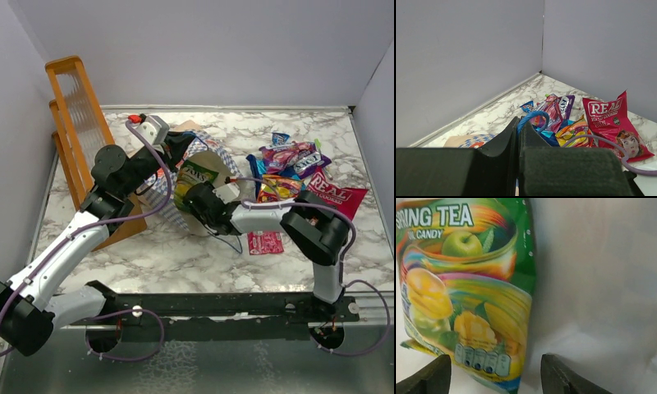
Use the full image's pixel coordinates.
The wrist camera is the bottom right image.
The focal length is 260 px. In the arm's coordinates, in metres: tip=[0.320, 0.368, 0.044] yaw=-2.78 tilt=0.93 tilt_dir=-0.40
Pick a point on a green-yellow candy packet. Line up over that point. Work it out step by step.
Green-yellow candy packet: at (461, 287)
Where the gripper would land: (496, 359)
Gap right in the image ≈ -0.019 m
Gap up in the image ≈ 0.040 m
Image right, in the arm's axes = (cos(yaw), sin(yaw)) = (cos(-2.78), sin(-2.78)) = (-0.935, -0.354)
Image up, in the arm's axes = (-sin(yaw), cos(yaw)) = (0.354, -0.935)
Move = gap right * image right + gap up * image up = -0.019 * (-0.935, -0.354) + 0.040 * (0.354, -0.935) = (0.032, -0.031) m
Goal = tip + move = (0.320, 0.368) + (0.032, -0.031) = (0.352, 0.337) m
Distance to move = sqrt(0.032^2 + (-0.031)^2) = 0.045 m
Lined up already (within 0.02 m)? 0.045 >= 0.02, so no
